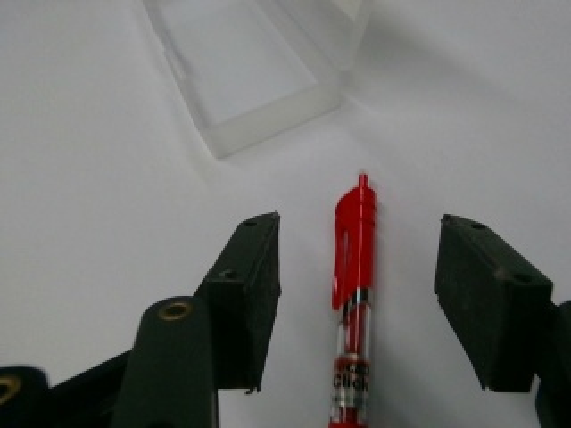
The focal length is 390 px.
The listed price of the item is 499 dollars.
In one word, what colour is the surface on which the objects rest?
White
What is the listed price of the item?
499 dollars
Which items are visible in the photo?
A red pen, a translucent plastic box and the dark jaws of a gripper are visible.
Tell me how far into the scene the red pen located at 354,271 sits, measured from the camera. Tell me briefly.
The camera is 5.6 inches from the red pen located at 354,271.
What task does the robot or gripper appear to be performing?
The gripper appears to be positioned to grasp a red pen.
